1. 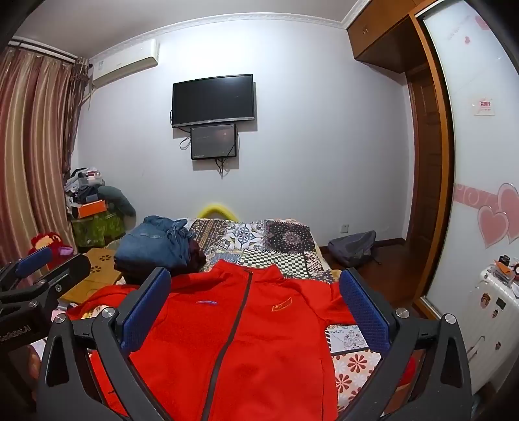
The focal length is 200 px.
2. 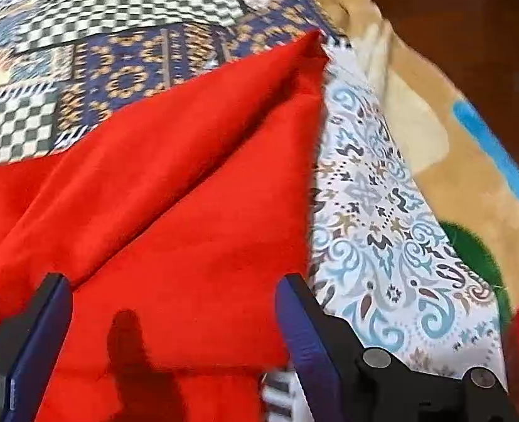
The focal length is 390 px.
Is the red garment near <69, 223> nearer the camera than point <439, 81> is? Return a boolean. True
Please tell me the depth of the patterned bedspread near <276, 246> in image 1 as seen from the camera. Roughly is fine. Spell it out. Ninety-three centimetres
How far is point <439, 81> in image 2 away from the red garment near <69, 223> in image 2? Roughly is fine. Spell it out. Thirty centimetres
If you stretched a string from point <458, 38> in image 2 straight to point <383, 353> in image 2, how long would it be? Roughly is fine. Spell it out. One hundred twenty-six centimetres
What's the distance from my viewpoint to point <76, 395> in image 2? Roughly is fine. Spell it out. Fourteen centimetres
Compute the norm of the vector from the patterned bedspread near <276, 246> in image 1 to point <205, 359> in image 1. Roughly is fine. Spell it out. Seventy centimetres
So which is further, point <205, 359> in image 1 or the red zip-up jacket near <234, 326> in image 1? The red zip-up jacket near <234, 326> in image 1
